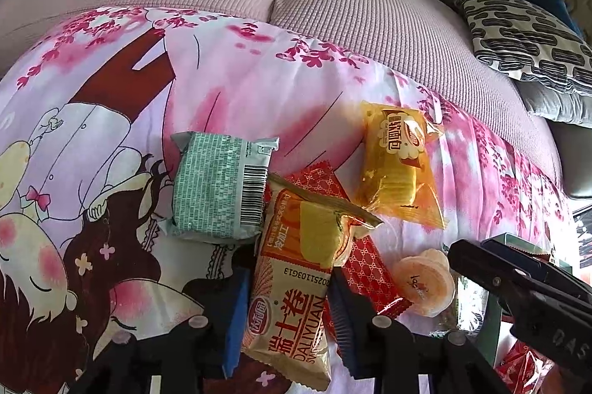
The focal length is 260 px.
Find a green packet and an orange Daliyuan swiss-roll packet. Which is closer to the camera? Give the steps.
Green packet: pixel (219, 193), depth ≈ 12.7 cm
Orange Daliyuan swiss-roll packet: pixel (300, 289), depth ≈ 10.1 cm
Comparison: 10.1 < 12.7
Answer: orange Daliyuan swiss-roll packet
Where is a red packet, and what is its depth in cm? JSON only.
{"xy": [365, 268], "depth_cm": 15.2}
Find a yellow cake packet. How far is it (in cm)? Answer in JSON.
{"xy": [399, 168], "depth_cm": 14.3}
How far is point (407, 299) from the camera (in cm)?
15.0
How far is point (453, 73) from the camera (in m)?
0.28
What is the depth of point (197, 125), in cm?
16.0
